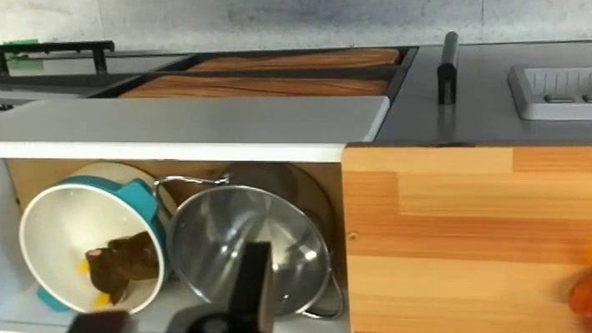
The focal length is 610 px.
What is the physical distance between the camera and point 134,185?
19.25 inches

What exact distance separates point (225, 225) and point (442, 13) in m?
0.540

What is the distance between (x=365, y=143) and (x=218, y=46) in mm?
659

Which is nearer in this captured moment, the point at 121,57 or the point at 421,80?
the point at 421,80

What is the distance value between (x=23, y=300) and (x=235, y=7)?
58.5 centimetres

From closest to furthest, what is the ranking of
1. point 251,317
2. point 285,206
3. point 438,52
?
point 251,317, point 285,206, point 438,52

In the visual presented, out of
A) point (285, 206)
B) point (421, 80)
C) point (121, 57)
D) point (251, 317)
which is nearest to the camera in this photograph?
point (251, 317)

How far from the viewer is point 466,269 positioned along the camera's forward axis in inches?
16.28

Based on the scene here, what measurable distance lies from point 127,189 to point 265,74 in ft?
1.152

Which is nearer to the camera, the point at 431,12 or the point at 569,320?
the point at 569,320

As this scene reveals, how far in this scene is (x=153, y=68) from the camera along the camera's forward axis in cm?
89.7

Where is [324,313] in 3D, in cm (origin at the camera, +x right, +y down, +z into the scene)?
(2.4, 12.1, 49.6)

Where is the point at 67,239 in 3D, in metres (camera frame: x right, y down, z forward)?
(-0.202, 0.065, 0.559)

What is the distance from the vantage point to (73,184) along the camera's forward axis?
0.498 m

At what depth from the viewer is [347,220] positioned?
42.7 centimetres

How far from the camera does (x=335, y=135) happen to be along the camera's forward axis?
45.1cm

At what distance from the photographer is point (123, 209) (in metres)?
0.542

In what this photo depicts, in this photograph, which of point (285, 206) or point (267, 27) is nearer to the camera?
point (285, 206)

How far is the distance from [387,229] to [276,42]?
626 mm

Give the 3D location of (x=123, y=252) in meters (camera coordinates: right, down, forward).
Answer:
(-0.150, 0.076, 0.548)

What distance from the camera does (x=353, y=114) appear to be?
0.503 metres

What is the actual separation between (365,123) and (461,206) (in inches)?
4.28

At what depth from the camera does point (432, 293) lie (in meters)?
0.427
